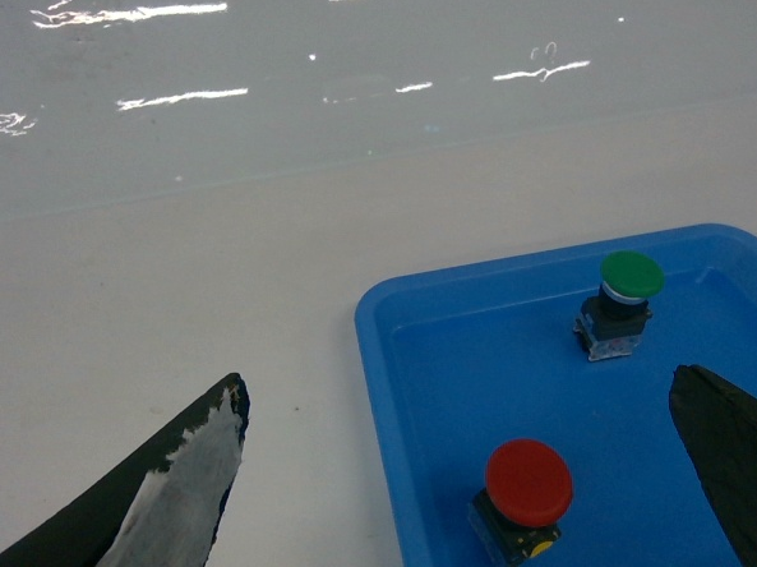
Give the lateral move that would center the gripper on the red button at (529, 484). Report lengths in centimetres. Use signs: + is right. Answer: 3.8
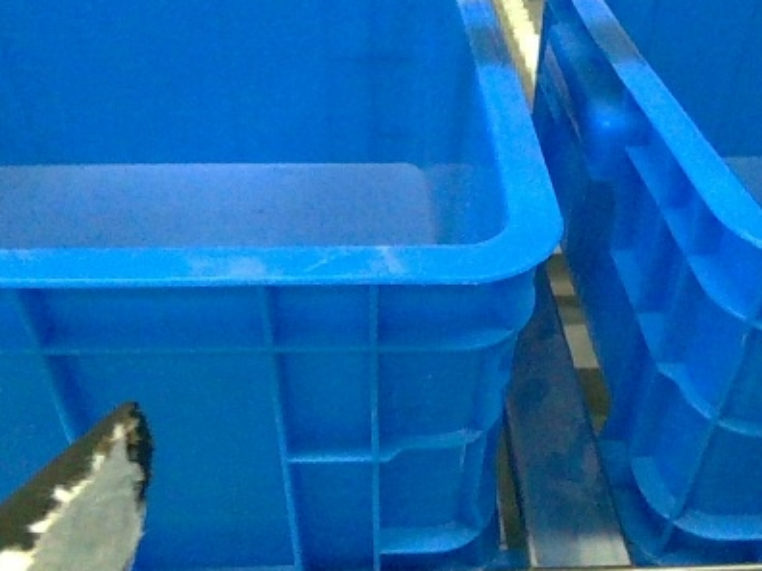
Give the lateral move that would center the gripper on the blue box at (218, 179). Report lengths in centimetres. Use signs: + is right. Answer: -12.9
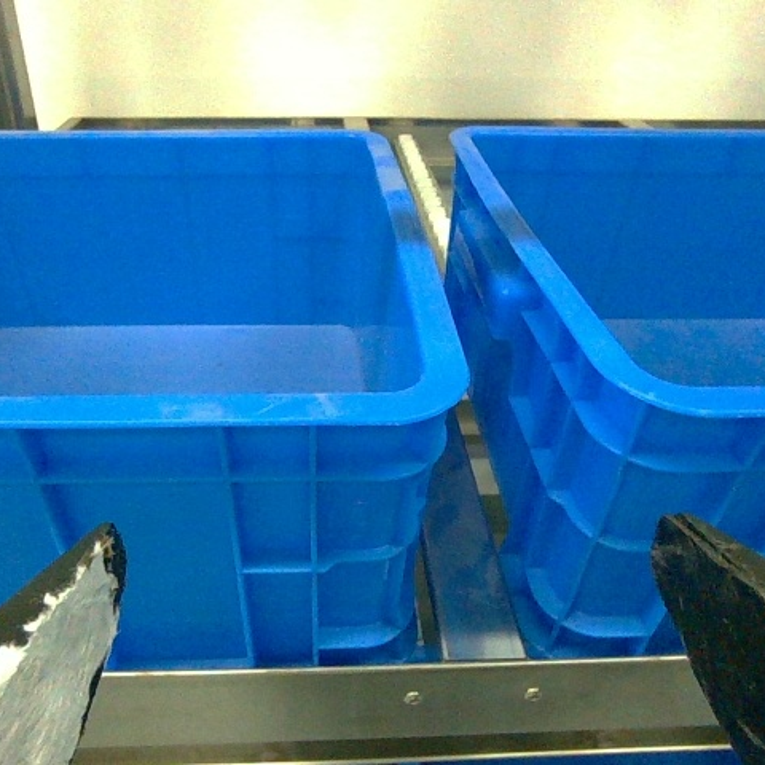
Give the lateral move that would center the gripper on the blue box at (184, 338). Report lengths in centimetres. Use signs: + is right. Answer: -12.9
